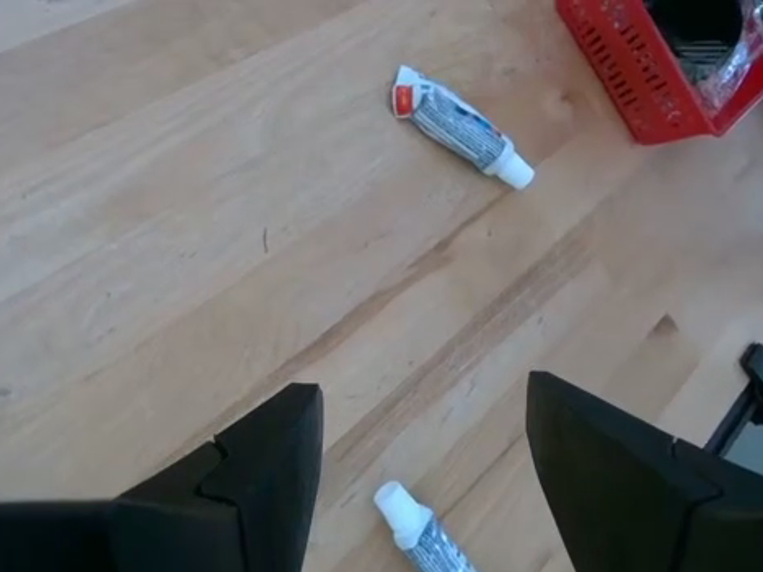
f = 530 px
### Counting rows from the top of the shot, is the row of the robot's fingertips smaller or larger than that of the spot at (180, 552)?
smaller

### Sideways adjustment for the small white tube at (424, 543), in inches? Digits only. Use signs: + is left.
-0.6

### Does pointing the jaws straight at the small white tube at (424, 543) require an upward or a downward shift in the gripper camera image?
down

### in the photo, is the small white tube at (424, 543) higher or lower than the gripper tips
lower

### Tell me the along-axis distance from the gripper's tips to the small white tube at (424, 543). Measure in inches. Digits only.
4.0

